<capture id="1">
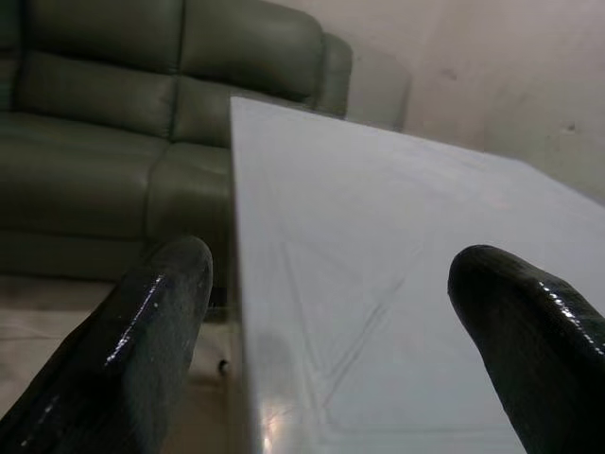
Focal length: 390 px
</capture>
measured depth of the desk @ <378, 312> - 10 in.
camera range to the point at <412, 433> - 7 in.
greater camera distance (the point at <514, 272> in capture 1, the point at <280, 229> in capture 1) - The point at <280, 229> in capture 1.
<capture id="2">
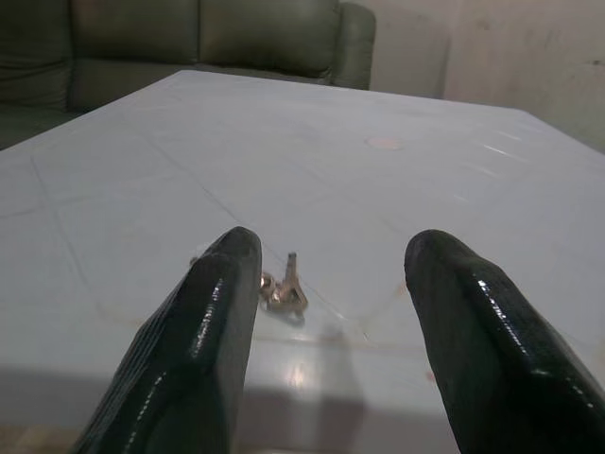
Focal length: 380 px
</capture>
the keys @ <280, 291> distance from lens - 9 in.
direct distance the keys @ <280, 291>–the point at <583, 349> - 7 in.
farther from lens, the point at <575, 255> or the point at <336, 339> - The point at <575, 255>.
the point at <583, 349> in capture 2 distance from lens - 9 in.
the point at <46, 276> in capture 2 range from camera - 9 in.
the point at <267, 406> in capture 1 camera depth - 7 in.
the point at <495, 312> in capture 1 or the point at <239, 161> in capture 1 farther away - The point at <239, 161> in capture 1.
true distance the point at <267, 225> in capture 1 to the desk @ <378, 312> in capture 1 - 5 in.
